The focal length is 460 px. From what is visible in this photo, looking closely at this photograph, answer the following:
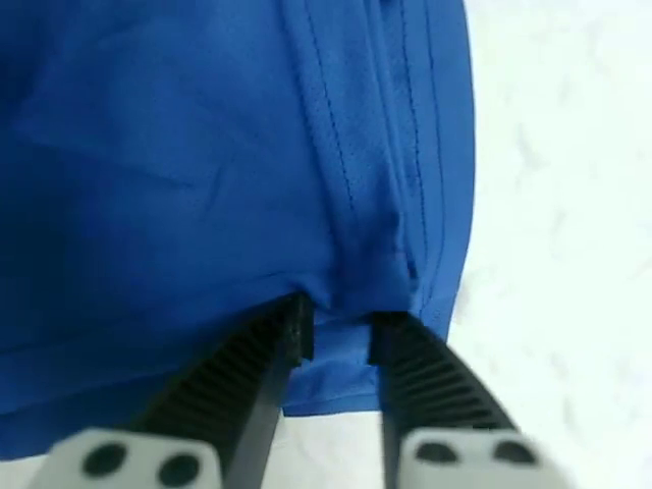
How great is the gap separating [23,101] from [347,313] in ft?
0.350

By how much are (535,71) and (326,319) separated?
9.4 cm

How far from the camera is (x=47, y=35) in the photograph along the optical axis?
119mm

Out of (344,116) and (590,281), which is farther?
(590,281)

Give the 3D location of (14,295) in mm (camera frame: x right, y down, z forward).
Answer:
(-97, 15, 139)

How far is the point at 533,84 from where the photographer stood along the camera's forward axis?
13.2 cm

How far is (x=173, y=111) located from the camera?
12.6cm

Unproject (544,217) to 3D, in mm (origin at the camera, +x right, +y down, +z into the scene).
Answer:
(65, -9, 144)

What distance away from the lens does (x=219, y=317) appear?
0.142 meters

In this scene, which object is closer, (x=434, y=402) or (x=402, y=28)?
(x=434, y=402)

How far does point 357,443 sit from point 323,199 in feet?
0.338

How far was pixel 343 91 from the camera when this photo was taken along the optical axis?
122mm

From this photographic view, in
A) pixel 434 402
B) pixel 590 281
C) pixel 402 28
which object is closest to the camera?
pixel 434 402

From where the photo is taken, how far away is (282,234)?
0.137 m

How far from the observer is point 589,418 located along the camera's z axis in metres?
0.167

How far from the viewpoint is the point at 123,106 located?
0.125 m

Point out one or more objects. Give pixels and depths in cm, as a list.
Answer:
- blue shirt (182, 152): 13.0 cm
